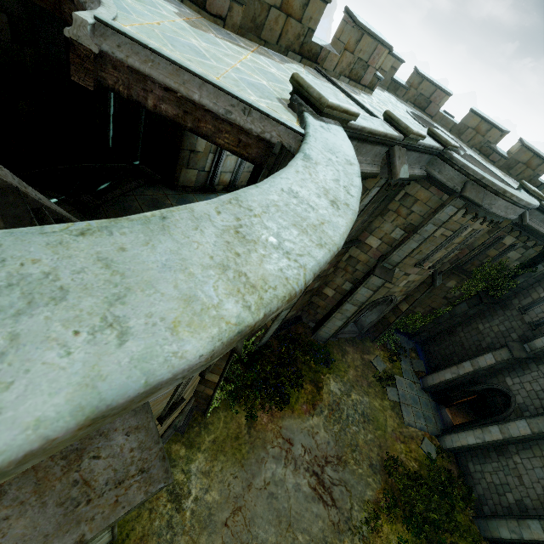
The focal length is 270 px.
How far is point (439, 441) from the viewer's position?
14.2 m

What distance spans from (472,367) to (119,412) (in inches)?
715

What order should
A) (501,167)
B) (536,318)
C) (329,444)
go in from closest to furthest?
(329,444) → (536,318) → (501,167)

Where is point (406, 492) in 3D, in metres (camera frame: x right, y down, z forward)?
(5.62, 9.20, 11.34)

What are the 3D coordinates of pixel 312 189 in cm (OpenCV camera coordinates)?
(37, -75, 248)

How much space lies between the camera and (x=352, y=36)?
26.5ft

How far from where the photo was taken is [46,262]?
1036 mm

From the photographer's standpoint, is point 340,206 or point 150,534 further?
point 150,534

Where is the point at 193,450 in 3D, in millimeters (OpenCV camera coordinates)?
(-2791, 6352, 9656)

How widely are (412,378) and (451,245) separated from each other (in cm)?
908

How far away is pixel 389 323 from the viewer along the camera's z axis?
16219 mm

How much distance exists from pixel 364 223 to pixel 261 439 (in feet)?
31.1

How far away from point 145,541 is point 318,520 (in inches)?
229

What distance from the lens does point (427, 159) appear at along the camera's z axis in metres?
9.03

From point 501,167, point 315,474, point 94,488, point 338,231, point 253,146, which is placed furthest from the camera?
point 501,167

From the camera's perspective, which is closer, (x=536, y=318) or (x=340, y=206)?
(x=340, y=206)

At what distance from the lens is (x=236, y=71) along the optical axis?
4.33 meters

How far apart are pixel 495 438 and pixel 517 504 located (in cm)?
239

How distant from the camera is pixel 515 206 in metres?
10.1

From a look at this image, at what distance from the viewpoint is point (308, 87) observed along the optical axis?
425 centimetres

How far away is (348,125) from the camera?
4.96 meters

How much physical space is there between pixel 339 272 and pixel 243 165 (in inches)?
267

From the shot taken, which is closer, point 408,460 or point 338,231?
point 338,231
